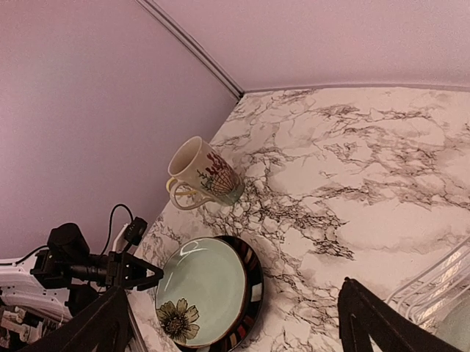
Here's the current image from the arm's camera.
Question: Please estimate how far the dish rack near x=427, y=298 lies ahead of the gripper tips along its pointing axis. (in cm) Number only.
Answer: 5.3

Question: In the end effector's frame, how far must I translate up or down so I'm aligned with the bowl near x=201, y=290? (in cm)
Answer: 27.8 down

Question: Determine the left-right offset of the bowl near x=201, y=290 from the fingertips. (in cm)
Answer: 4.8 to the left

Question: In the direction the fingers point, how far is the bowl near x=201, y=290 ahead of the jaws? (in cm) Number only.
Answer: 22.2

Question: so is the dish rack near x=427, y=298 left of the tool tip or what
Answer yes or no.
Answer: no

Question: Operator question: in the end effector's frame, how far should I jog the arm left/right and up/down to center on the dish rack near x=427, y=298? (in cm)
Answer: 21.8 to the right; 12.1 down

